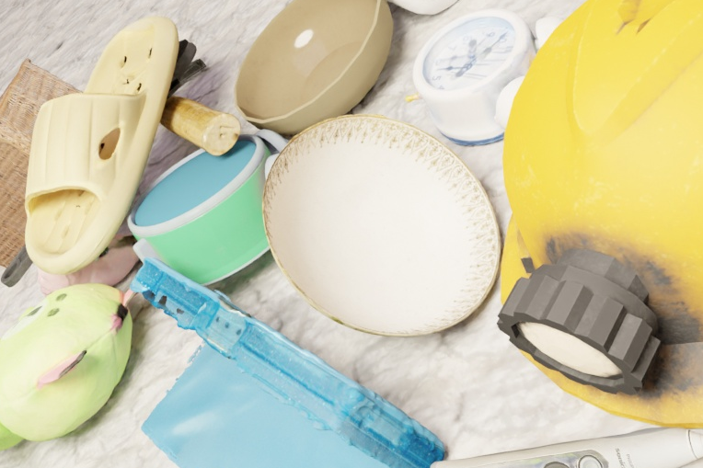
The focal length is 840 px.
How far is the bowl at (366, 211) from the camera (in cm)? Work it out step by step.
Opposite edges: (264, 225), (498, 225)
Actual size ≈ 14.3 cm
Apparent size = 498 − 264 = 234 px
Depth = focal length × actual size / apparent size = 840 × 14.3 / 234 = 51.3 cm
